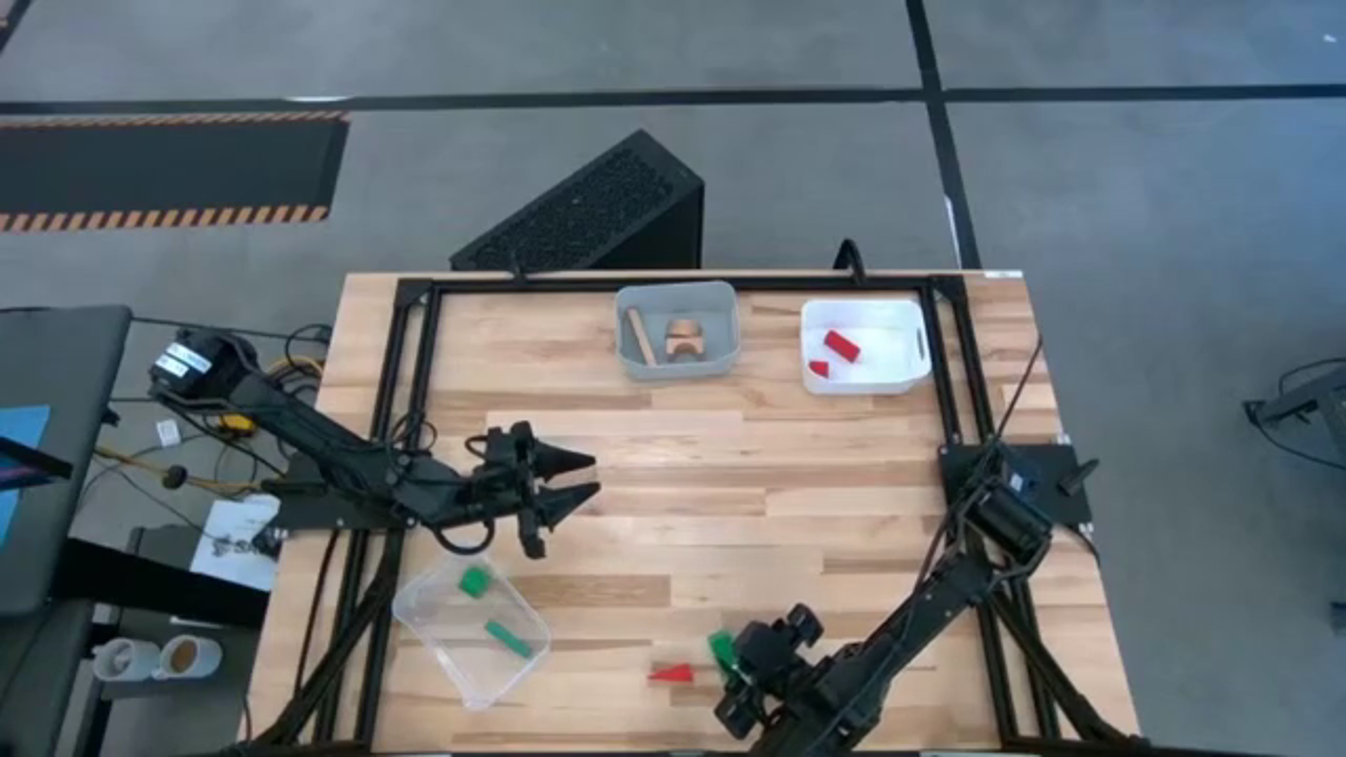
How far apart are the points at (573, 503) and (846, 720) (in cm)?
37.9
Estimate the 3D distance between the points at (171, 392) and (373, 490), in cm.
22.7
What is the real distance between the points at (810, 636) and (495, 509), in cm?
43.9
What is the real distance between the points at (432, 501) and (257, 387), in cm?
21.9
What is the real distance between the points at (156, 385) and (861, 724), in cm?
81.4
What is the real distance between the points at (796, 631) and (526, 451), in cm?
42.3
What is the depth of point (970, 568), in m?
0.64
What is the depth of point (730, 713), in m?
0.81
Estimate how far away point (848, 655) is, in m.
0.70
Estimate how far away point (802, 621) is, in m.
0.87
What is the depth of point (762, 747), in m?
0.73
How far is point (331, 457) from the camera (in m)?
0.75
